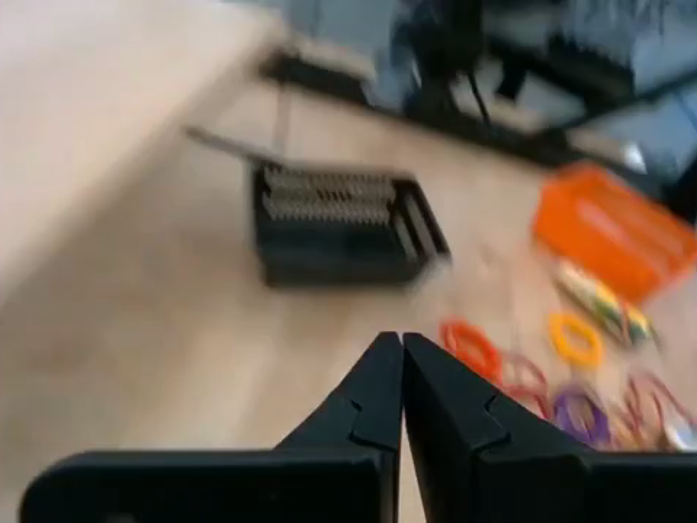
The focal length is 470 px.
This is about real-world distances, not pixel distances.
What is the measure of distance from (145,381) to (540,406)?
0.285 meters

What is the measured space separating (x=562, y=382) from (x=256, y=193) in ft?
0.967

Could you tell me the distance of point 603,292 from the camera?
437 mm

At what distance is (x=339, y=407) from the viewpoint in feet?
0.228

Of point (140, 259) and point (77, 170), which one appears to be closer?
point (77, 170)

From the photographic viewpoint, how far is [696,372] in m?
0.420

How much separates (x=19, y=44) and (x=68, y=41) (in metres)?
0.026

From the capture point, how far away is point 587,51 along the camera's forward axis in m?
0.762

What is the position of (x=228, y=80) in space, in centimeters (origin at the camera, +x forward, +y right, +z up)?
(30.6, -7.8, 11.7)

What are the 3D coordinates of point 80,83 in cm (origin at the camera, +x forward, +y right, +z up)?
(26.1, -14.8, 9.8)

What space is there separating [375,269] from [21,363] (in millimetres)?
253

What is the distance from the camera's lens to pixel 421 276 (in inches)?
16.22

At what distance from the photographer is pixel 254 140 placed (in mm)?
529

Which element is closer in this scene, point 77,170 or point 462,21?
point 77,170

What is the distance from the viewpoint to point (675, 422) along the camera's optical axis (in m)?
0.374

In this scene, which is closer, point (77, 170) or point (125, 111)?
point (77, 170)

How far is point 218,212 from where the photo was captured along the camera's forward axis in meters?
0.432

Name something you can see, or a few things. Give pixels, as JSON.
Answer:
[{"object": "bands", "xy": [471, 346]}]
